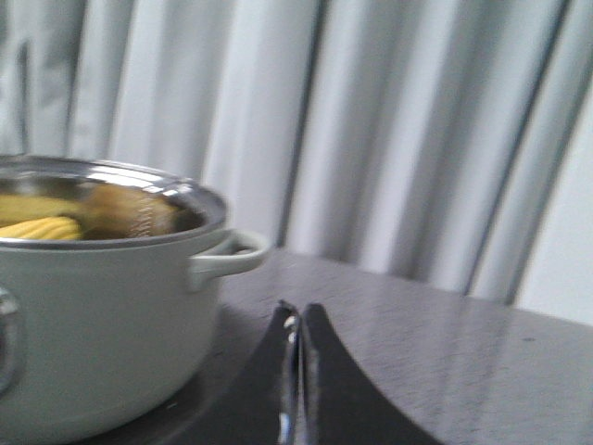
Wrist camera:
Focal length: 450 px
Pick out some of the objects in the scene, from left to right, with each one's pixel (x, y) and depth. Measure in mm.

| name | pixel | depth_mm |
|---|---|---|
| yellow food item | [14, 209] | 406 |
| yellow food item | [47, 228] | 377 |
| gray metal pot | [95, 334] | 247 |
| white curtain | [422, 140] | 654 |

